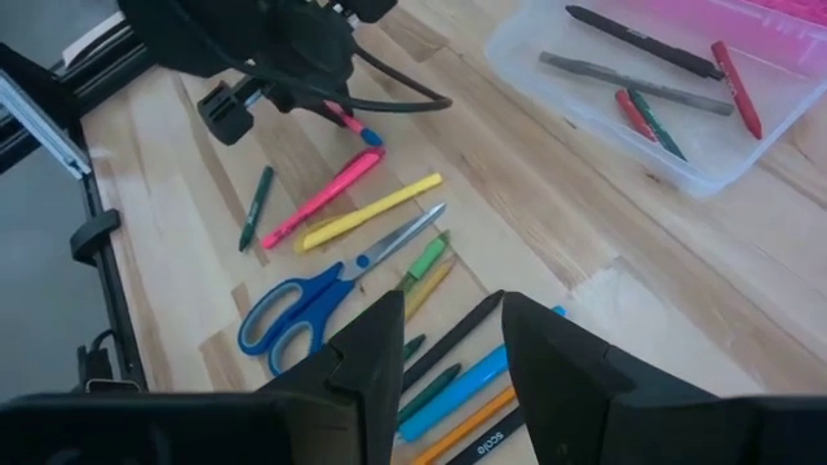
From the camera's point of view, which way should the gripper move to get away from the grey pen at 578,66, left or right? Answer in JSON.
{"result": "left"}
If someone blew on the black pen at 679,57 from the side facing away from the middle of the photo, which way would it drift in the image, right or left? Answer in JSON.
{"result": "left"}
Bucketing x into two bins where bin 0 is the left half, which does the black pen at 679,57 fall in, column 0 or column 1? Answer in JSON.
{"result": "column 1"}
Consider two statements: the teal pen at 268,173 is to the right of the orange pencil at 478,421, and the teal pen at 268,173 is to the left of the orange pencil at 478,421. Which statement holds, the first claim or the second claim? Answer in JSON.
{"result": "the second claim"}
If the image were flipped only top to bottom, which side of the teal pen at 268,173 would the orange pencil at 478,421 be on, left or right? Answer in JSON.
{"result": "right"}
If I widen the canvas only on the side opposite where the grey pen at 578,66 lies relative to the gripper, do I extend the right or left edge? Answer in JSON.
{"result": "left"}
